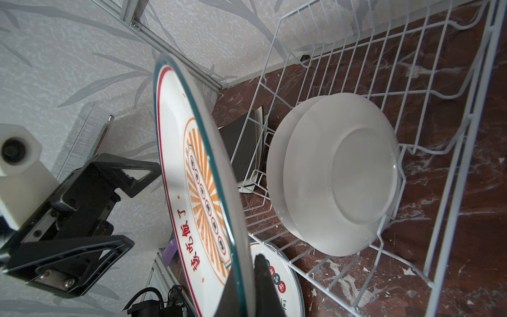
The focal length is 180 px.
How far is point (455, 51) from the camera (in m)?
0.271
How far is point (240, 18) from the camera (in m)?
0.491
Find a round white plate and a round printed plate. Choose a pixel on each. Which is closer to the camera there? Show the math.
Round white plate: at (340, 164), depth: about 20.3 cm
Round printed plate: at (214, 261), depth: about 15.3 cm
Comparison: 15.3 < 20.3
Closer: round printed plate
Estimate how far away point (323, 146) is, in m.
0.198
